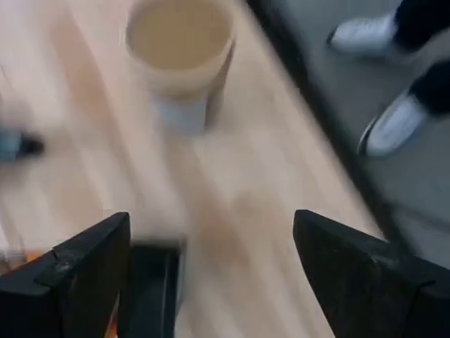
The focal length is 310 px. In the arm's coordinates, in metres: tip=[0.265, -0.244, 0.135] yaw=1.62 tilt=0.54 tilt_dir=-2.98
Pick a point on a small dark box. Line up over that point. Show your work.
Small dark box: at (152, 285)
Where the gripper would land: (205, 227)
Gap right in the image ~ -0.030 m
Gap up in the image ~ -0.032 m
Image right, in the arm's axes = (cos(yaw), sin(yaw)) = (cos(1.62), sin(1.62)) = (-0.049, 0.999)
Image up, in the arm's axes = (-sin(yaw), cos(yaw)) = (-0.999, -0.049)
Move = gap right * image right + gap up * image up = -0.030 * (-0.049, 0.999) + (-0.032) * (-0.999, -0.049) = (0.033, -0.028) m
New position = tip + move = (0.265, -0.244) + (0.033, -0.028) = (0.298, -0.272) m
Length of the move = sqrt(0.033**2 + (-0.028)**2) = 0.043 m
Lined up before the move (within 0.02 m)? 0.043 >= 0.02, so no
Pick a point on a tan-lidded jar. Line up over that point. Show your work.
Tan-lidded jar: at (179, 40)
Where the gripper would land: (205, 227)
Gap right in the image ~ -0.013 m
Gap up in the image ~ 0.091 m
Image right, in the arm's axes = (cos(yaw), sin(yaw)) = (cos(1.62), sin(1.62)) = (-0.049, 0.999)
Image up, in the arm's axes = (-sin(yaw), cos(yaw)) = (-0.999, -0.049)
Move = gap right * image right + gap up * image up = -0.013 * (-0.049, 0.999) + 0.091 * (-0.999, -0.049) = (-0.090, -0.017) m
New position = tip + move = (0.265, -0.244) + (-0.090, -0.017) = (0.175, -0.261) m
Length of the move = sqrt((-0.090)**2 + (-0.017)**2) = 0.092 m
Lined up before the move (within 0.02 m)? 0.092 >= 0.02, so no
